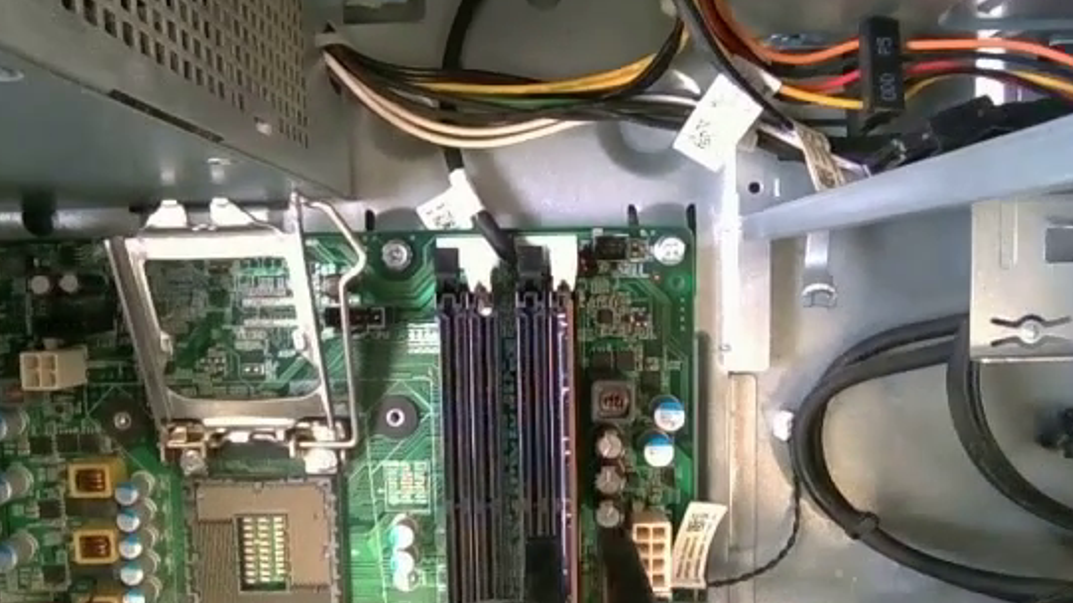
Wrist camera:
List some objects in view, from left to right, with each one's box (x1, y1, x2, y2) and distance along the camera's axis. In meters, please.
1. metal CPU socket bracket: [107, 196, 367, 472], 0.207 m
2. yellow wire: [424, 56, 656, 95], 0.203 m

